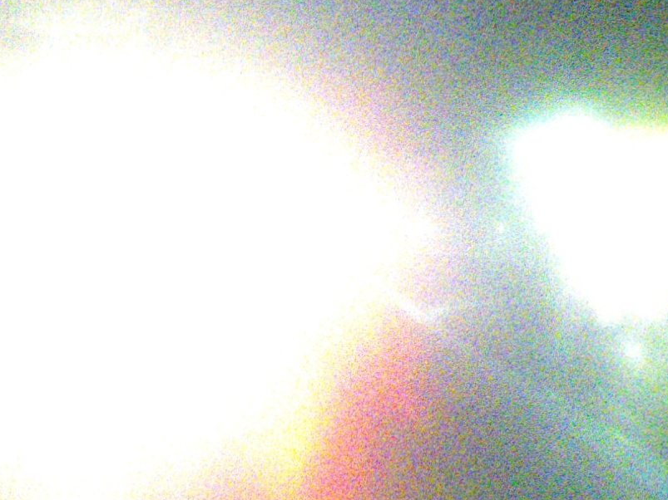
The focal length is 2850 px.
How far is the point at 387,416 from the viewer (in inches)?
960

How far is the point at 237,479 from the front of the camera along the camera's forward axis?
2434cm

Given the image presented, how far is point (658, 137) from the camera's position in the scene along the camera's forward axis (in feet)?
190

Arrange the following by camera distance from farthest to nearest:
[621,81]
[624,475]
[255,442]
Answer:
[621,81]
[624,475]
[255,442]

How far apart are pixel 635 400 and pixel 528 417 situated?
5495 mm

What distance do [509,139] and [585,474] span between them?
11345 mm

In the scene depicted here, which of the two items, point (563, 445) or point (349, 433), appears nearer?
point (349, 433)

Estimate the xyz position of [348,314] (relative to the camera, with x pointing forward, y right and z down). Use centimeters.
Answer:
(2459, 13, 55)

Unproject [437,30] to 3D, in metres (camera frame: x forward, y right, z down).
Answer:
(66.61, 2.40, -5.11)

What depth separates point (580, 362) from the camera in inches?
2084

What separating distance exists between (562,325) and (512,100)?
1443 centimetres

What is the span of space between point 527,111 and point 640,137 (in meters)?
8.93

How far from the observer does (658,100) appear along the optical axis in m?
57.7

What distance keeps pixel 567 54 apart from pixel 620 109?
1533 millimetres

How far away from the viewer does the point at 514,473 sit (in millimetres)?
52960

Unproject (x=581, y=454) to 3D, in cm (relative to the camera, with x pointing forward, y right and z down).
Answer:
(5288, 458, 377)

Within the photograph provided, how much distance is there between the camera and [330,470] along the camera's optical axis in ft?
80.1

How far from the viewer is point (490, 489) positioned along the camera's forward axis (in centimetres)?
5294

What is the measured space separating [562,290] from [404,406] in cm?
2890

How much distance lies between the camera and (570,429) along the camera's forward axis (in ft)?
173

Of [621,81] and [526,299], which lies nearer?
[526,299]

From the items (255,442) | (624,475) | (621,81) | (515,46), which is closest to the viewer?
(255,442)
